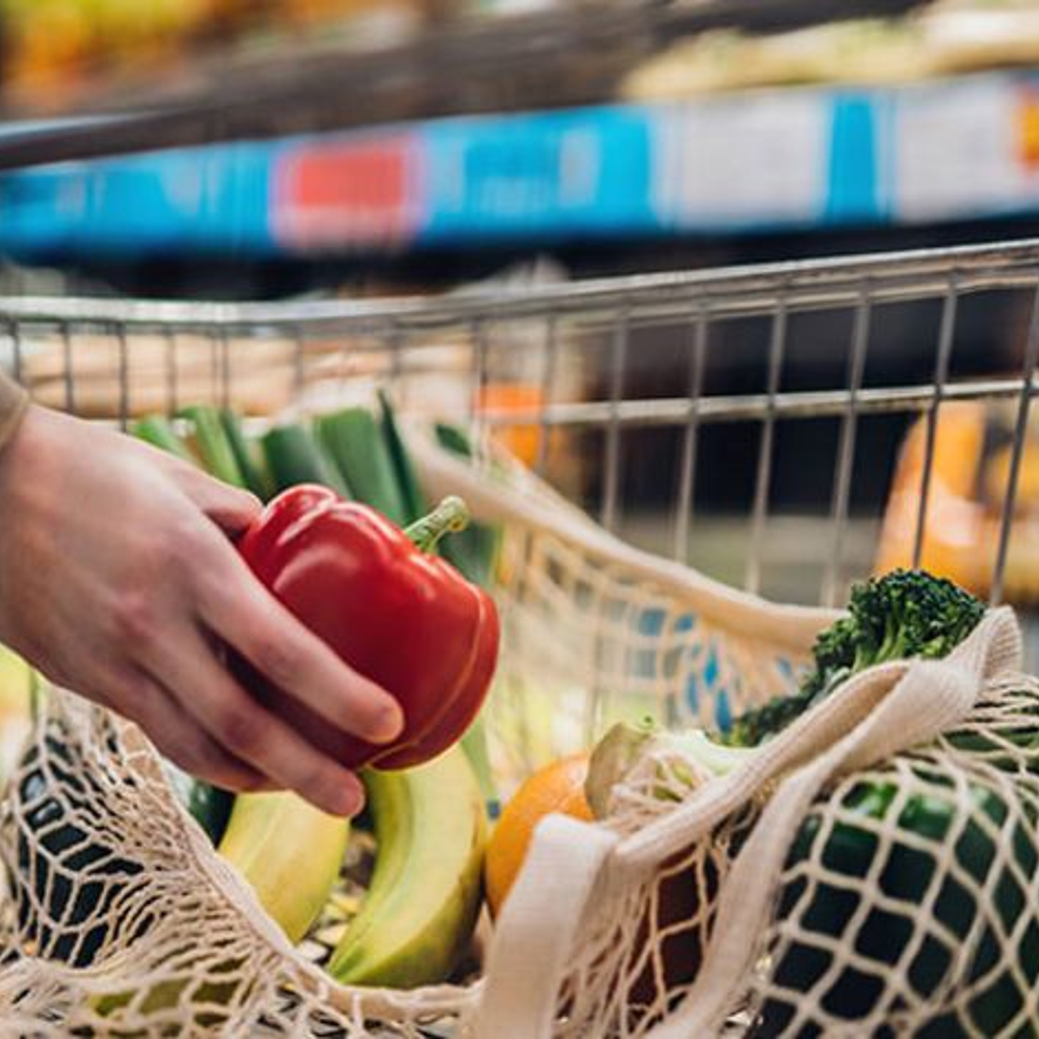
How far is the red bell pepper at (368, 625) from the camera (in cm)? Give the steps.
Opposite edges: (355, 501), (355, 770)
True size ≈ 13.9 cm
Size in the image = 770 - 501 = 269 px
Focal length ≈ 1500 px
Depth = focal length × true size / size in the image = 1500 × 13.9 / 269 = 77.5 cm
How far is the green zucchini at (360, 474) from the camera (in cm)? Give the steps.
Opposite edges: (360, 407), (400, 525)
True size ≈ 10.6 cm
Size in the image = √((400 - 360)² + (525 - 407)²) = 125 px
Depth = focal length × true size / size in the image = 1500 × 10.6 / 125 = 127.2 cm
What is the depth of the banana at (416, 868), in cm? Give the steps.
Opposite edges: (455, 746), (401, 989)
True size ≈ 16.1 cm
Size in the image = √((455 - 401)² + (989 - 746)²) = 249 px
Depth = focal length × true size / size in the image = 1500 × 16.1 / 249 = 97.0 cm
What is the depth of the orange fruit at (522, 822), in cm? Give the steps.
Opposite edges: (587, 756), (492, 919)
True size ≈ 11.9 cm
Size in the image = √((587 - 492)² + (919 - 756)²) = 189 px
Depth = focal length × true size / size in the image = 1500 × 11.9 / 189 = 94.4 cm
